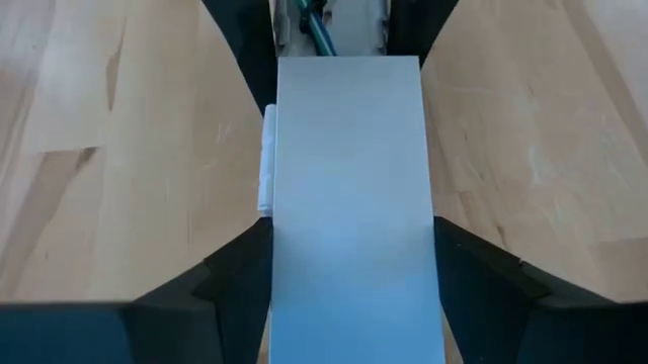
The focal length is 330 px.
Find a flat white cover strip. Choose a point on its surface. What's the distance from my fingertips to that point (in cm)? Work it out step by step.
Where the fingertips would meet: pixel (354, 238), depth ≈ 10.9 cm
Flat white cover strip: pixel (348, 202), depth ≈ 9.7 cm
Forward = object depth − fingertip depth = 9.7 − 10.9 = -1.2 cm
Right of the fingertips ≈ -0.3 cm
Down from the fingertips ≈ -1.2 cm
Straight-line distance = √(forward² + right² + down²) = √((-1.2)² + (-0.3)² + (-1.2)²) = 1.7 cm
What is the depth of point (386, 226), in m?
0.096
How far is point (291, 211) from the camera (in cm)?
9.6
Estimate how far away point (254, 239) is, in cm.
8.7
